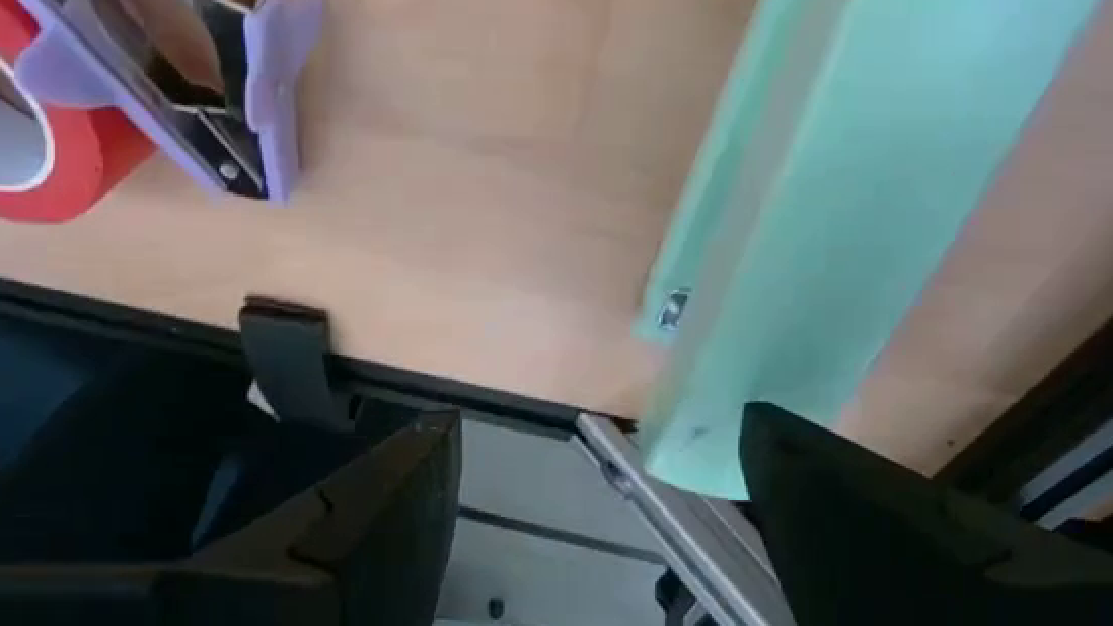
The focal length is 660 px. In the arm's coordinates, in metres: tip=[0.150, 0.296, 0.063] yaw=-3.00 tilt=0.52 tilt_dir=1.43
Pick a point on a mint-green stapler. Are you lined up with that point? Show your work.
Mint-green stapler: at (880, 173)
Where the gripper would land: (627, 190)
Gap right in the picture ≈ 0.031 m
Gap up in the picture ≈ 0.043 m
Picture right, in the arm's axes = (cos(yaw), sin(yaw)) = (cos(-3.00), sin(-3.00)) = (-0.990, -0.141)
Picture up, in the arm's axes = (-sin(yaw), cos(yaw)) = (0.141, -0.990)
Move = gap right × picture right + gap up × picture up = 0.031 × (-0.990, -0.141) + 0.043 × (0.141, -0.990) = (-0.025, -0.047) m
New position = tip + move = (0.150, 0.296) + (-0.025, -0.047) = (0.125, 0.249) m
Length of the move = √((-0.025)² + (-0.047)²) = 0.053 m
Lined up (within 0.02 m)? 0.053 ≥ 0.02, so no
